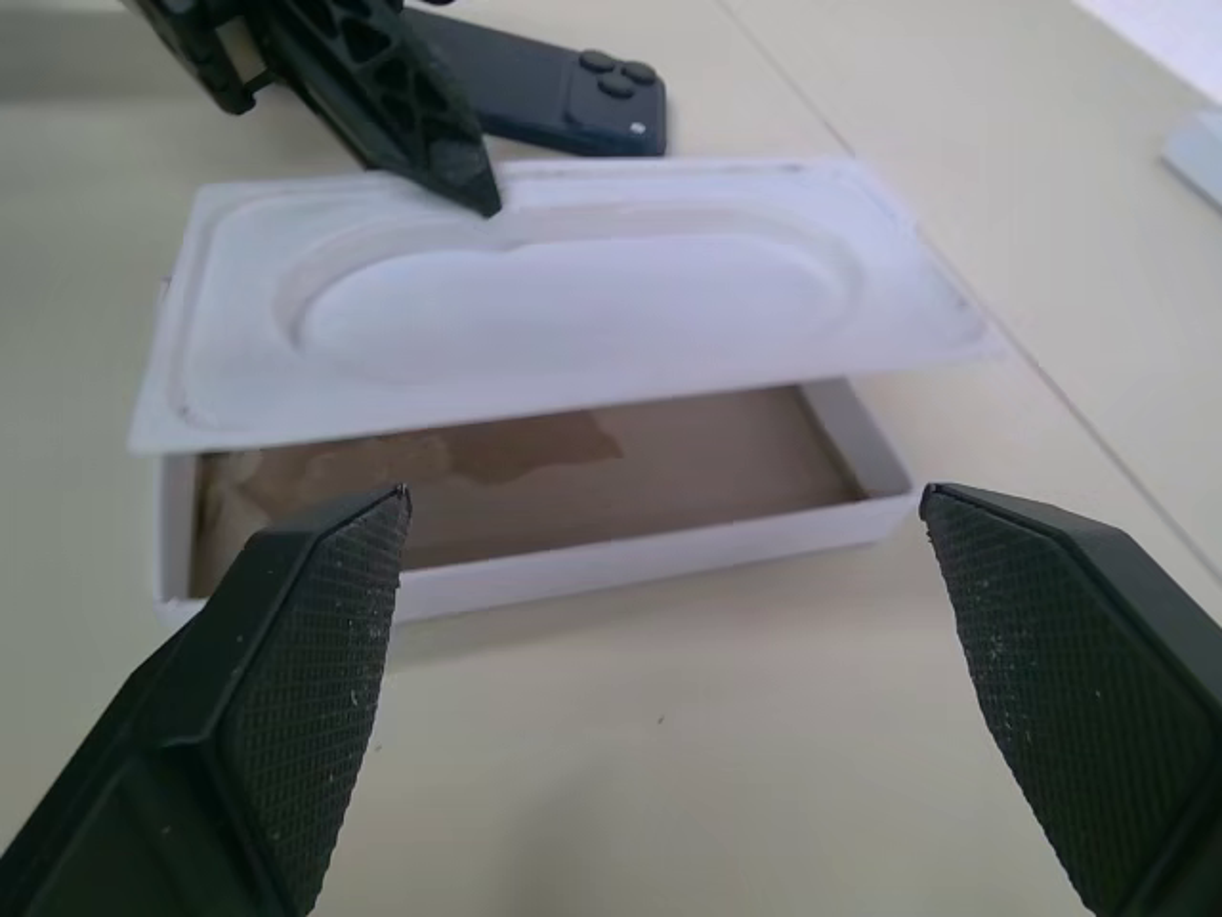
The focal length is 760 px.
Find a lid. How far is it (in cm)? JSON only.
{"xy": [337, 306], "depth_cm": 16.4}
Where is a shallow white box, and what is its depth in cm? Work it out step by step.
Position in the image: (749, 314)
Endpoints: (136, 415), (976, 355)
Apparent span = sqrt((976 - 136)^2 + (415 - 355)^2) = 842 px
Real span: about 17.7 cm
Depth = focal length * real span / apparent span = 760 * 17.7 / 842 = 16.0 cm
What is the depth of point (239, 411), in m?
0.142
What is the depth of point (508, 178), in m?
0.194
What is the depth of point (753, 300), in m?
0.180
